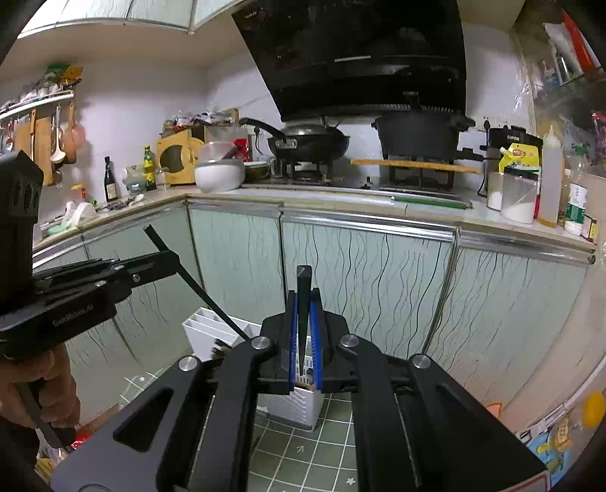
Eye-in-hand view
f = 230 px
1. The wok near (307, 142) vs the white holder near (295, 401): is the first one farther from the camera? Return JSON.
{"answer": true}
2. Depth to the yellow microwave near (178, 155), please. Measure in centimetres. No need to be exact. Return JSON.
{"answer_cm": 103}
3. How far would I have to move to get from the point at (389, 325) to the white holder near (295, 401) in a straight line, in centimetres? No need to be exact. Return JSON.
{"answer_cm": 38}
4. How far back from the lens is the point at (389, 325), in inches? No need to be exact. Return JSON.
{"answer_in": 22}
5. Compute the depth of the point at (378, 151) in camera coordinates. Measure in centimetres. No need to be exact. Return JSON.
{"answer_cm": 97}
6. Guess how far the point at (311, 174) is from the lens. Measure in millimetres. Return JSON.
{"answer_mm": 892}
